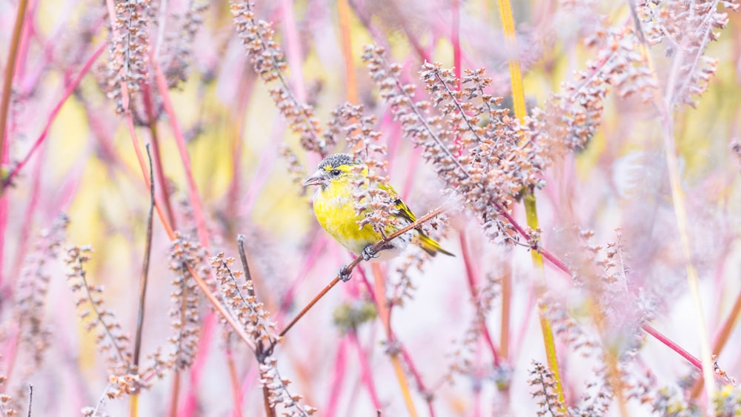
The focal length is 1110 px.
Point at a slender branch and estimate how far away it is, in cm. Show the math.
Location: (144, 268)
Edge pixels: (137, 366), (148, 144)
Apparent span = √((148 - 137)² + (366 - 144)²) = 222 px
Physical span ≈ 12.4 cm
Depth = focal length · physical span / apparent span = 1110 · 12.4 / 222 = 62.0 cm
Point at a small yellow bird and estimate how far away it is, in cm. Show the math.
Location: (348, 218)
Edge pixels: (313, 174), (453, 255)
Apparent span = √((453 - 313)² + (255 - 174)²) = 162 px
Physical span ≈ 11.6 cm
Depth = focal length · physical span / apparent span = 1110 · 11.6 / 162 = 79.5 cm
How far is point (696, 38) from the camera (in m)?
0.521
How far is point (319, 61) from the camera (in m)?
1.031
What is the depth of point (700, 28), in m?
0.525
